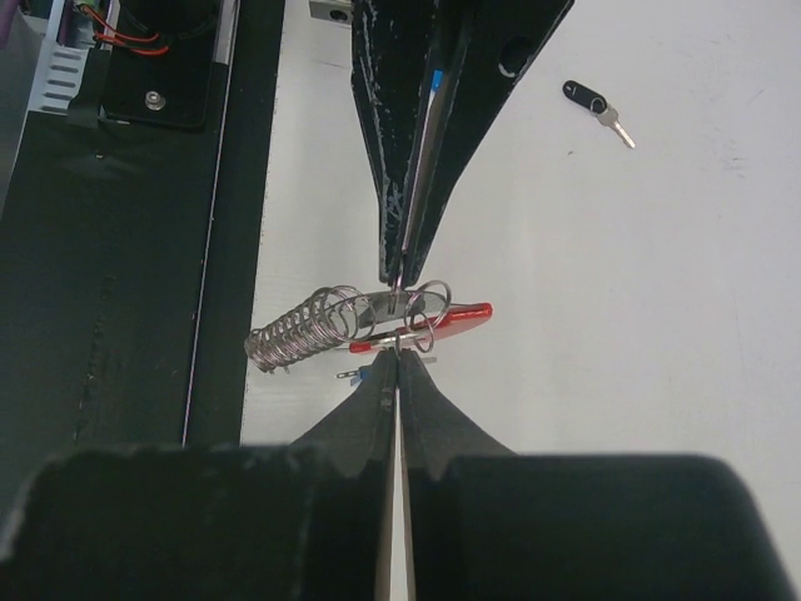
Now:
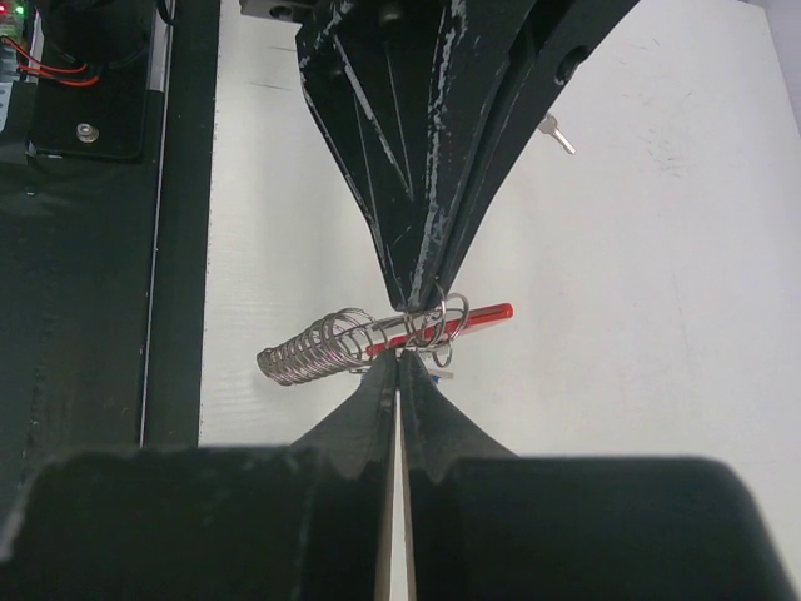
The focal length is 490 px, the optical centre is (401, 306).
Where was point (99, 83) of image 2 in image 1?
[169, 52]
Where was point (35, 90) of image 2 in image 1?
[109, 58]
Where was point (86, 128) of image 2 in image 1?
[155, 96]
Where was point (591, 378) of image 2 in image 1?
[638, 379]
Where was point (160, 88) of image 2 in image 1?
[225, 60]
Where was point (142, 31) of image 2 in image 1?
[212, 4]
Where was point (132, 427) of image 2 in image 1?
[180, 389]
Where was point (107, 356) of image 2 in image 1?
[161, 318]
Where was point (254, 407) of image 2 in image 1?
[299, 380]
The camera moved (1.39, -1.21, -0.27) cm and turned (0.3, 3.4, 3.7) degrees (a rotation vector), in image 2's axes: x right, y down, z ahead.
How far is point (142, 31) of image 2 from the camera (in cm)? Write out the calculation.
In image 1: (212, 4)
Lens distortion: small
Corrected for the turn = (212, 4) rotated by (-0.3, -3.4, -3.7) degrees = (159, 14)
Shift in x = 159 - 142 = 17 px
Pixels from centre = 159 - 401 = -242 px
Depth = (focal length × move right - pixels from centre × move ahead) / shift = (490 × 1.39 - (-242) × (-0.27)) / 17 = (681.1 - 65.34) / 17 = 615.76 / 17 = 36.2 cm
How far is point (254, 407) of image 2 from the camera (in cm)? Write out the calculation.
In image 1: (299, 380)
Lens distortion: small
Corrected for the turn = (299, 380) rotated by (-0.3, -3.4, -3.7) degrees = (273, 391)
Shift in x = 273 - 254 = 19 px
Pixels from centre = 273 - 401 = -128 px
Depth = (focal length × move right - pixels from centre × move ahead) / shift = (490 × 1.39 - (-128) × (-0.27)) / 19 = (681.1 - 34.56) / 19 = 646.54 / 19 = 34.0 cm
